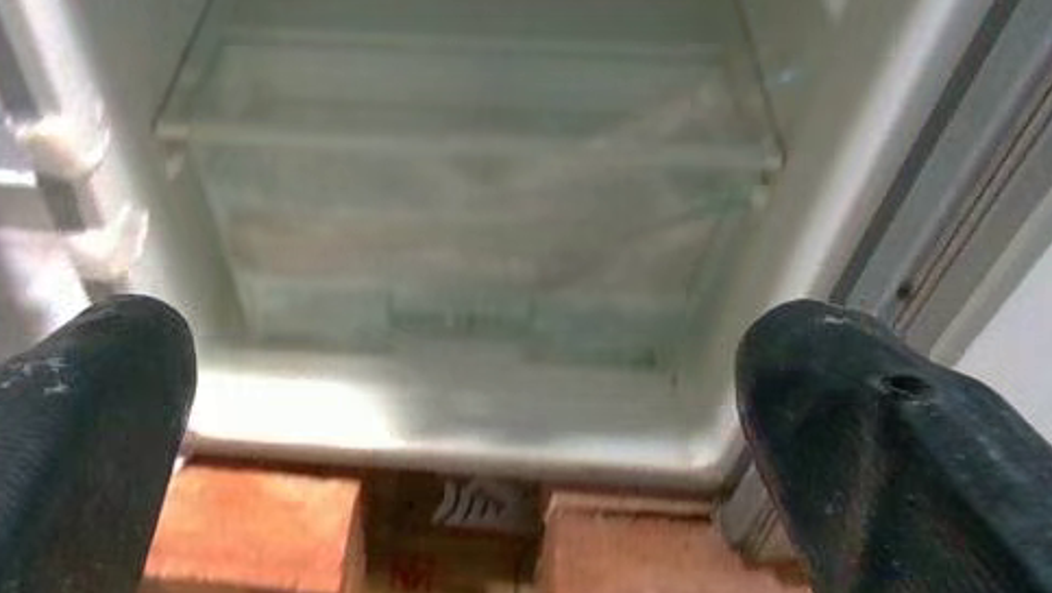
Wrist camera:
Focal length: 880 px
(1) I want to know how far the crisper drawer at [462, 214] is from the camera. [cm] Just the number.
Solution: 58.2
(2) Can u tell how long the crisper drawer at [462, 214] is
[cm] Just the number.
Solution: 33.8
